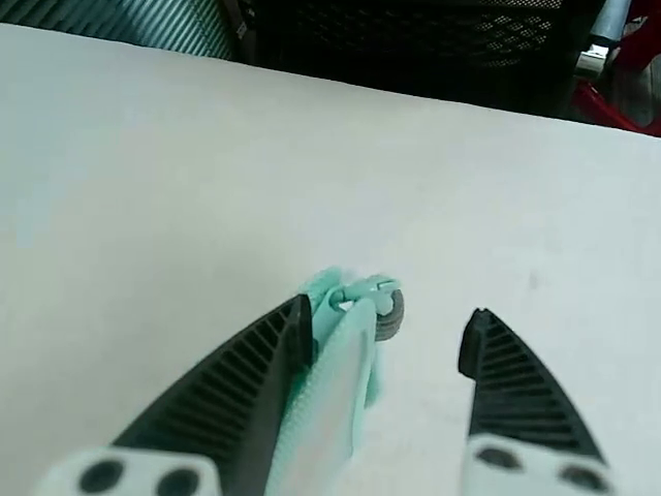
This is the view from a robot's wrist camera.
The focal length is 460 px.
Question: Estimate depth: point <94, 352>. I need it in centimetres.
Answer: Maybe 30.1 centimetres.

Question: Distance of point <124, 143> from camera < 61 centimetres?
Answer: yes

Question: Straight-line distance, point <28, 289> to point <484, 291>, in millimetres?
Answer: About 306 millimetres.

